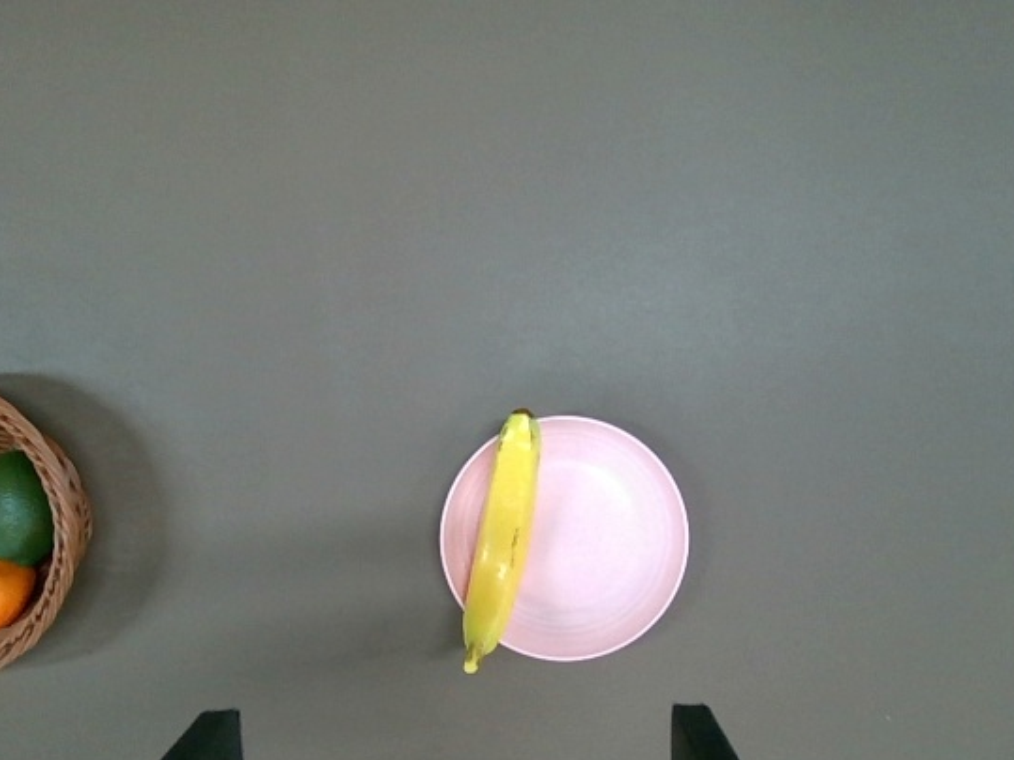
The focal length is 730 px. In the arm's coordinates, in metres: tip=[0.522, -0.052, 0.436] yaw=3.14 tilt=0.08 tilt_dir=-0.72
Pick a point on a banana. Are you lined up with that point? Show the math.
Banana: pixel (503, 544)
Going straight down, the gripper lands at: (519, 501)
Gap right in the picture ≈ -0.013 m
Gap up in the picture ≈ -0.032 m
Picture right, in the arm's axes = (cos(yaw), sin(yaw)) = (cos(3.14), sin(3.14)) = (-1.000, 0.002)
Picture up, in the arm's axes = (-sin(yaw), cos(yaw)) = (-0.002, -1.000)
Move = gap right * picture right + gap up * picture up = -0.013 * (-1.000, 0.002) + (-0.032) * (-0.002, -1.000) = (0.013, 0.032) m
Target = tip + move = (0.522, -0.052) + (0.013, 0.032) = (0.535, -0.020) m
Distance to move = sqrt(0.013^2 + 0.032^2) = 0.035 m
Lined up (within 0.02 m)? 0.035 >= 0.02, so no
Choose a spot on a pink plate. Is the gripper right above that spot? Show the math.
Pink plate: pixel (602, 578)
Going straight down, the gripper lands at: (519, 501)
Gap right in the picture ≈ 0.066 m
Gap up in the picture ≈ -0.069 m
Picture right, in the arm's axes = (cos(yaw), sin(yaw)) = (cos(3.14), sin(3.14)) = (-1.000, 0.002)
Picture up, in the arm's axes = (-sin(yaw), cos(yaw)) = (-0.002, -1.000)
Move = gap right * picture right + gap up * picture up = 0.066 * (-1.000, 0.002) + (-0.069) * (-0.002, -1.000) = (-0.066, 0.069) m
Target = tip + move = (0.522, -0.052) + (-0.066, 0.069) = (0.456, 0.017) m
Distance to move = sqrt((-0.066)^2 + 0.069^2) = 0.095 m
Lined up (within 0.02 m)? 0.095 >= 0.02, so no
